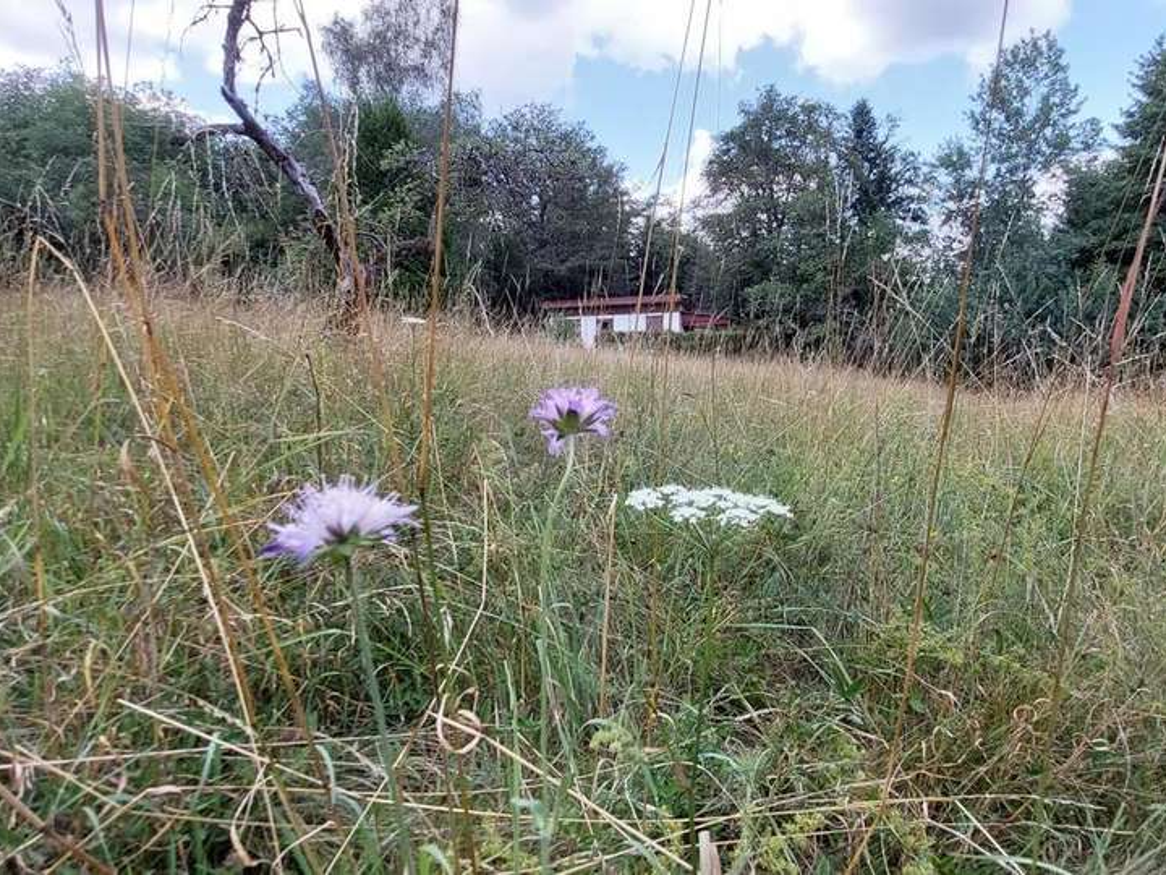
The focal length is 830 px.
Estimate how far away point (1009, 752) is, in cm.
27.1
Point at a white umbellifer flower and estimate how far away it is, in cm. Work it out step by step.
Position in the image: (706, 504)
Edge pixels: (624, 496), (789, 512)
Size in pixels = sqrt((789 - 624)^2 + (512 - 496)^2) = 166 px
Actual size: about 6.8 cm
Distance from the camera = focal length * actual size / size in pixels = 830 * 6.8 / 166 = 34.0 cm
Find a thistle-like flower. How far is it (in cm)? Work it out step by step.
Position in the image: (337, 519)
Edge pixels: (259, 551), (410, 504)
Size in pixels = sqrt((410 - 259)^2 + (551 - 504)^2) = 158 px
Actual size: about 3.5 cm
Distance from the camera = focal length * actual size / size in pixels = 830 * 3.5 / 158 = 18.4 cm
